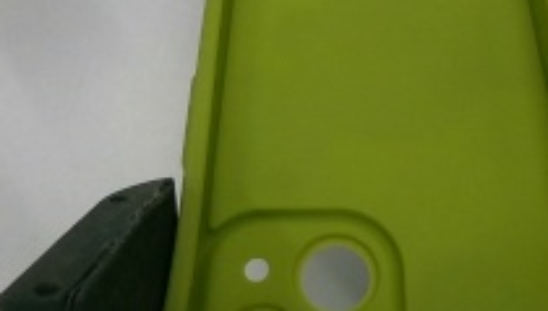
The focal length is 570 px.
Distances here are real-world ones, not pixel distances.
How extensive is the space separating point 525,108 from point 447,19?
0.087 feet

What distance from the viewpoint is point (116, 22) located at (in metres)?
0.20

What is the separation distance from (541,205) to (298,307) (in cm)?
4.4

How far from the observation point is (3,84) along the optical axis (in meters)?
0.19

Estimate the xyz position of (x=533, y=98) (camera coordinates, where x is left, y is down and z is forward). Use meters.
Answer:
(-0.048, -0.011, 0.100)

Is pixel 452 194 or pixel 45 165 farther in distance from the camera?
pixel 45 165

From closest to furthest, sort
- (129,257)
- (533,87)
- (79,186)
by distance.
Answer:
1. (129,257)
2. (533,87)
3. (79,186)

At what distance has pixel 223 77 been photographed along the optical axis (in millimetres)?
106

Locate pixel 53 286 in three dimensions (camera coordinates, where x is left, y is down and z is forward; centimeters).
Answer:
(2.5, 1.5, 6.7)

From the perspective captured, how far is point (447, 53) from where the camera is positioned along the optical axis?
0.355 feet

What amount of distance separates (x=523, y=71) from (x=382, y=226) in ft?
0.14

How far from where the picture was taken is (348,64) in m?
0.11

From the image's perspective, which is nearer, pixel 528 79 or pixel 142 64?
pixel 528 79

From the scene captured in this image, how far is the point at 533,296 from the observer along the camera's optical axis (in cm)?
8.4

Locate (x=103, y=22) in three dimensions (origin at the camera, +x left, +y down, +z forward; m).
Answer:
(0.056, -0.045, 0.200)

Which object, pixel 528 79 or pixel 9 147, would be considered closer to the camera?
pixel 528 79

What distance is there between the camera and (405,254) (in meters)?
0.09

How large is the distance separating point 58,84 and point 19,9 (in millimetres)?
35

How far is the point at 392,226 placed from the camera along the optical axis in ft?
0.30

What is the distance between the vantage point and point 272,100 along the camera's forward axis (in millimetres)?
104

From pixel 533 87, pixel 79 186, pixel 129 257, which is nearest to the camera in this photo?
pixel 129 257

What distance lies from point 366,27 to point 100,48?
11.1 centimetres
